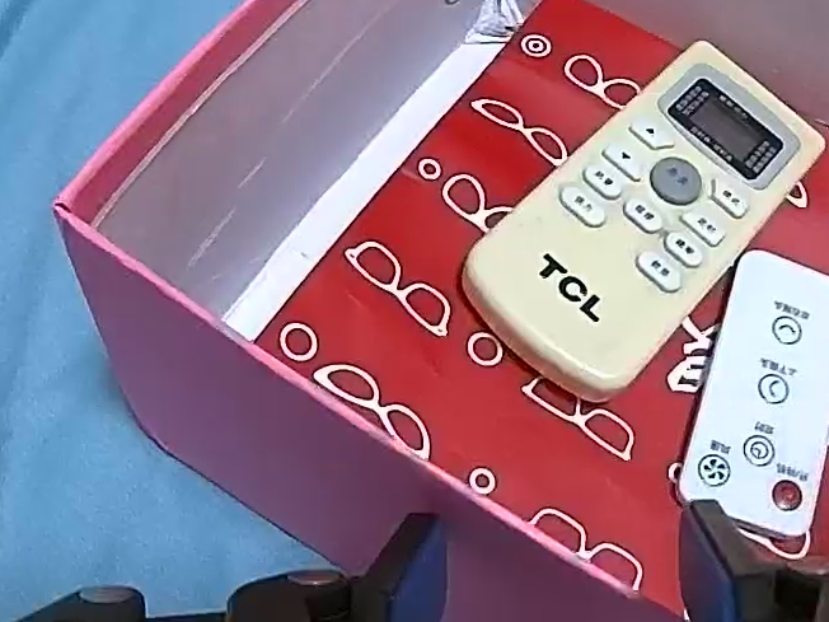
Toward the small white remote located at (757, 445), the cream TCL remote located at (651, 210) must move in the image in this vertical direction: down.
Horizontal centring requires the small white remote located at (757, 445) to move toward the left.
